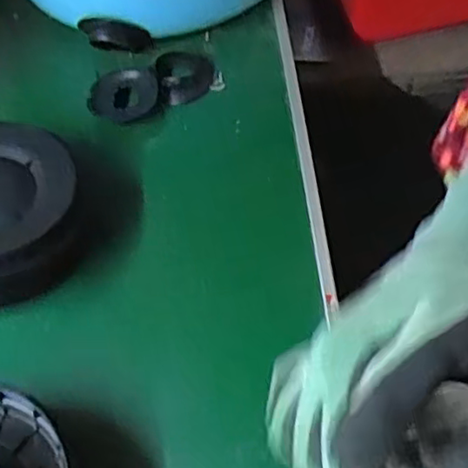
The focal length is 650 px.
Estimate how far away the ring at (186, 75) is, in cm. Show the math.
Edges: (156, 75), (217, 75)
Real size ≈ 5.6 cm
Size in pixels = 217 - 156 = 61 px
Distance = focal length · real size / size in pixels = 650 · 5.6 / 61 = 59.7 cm
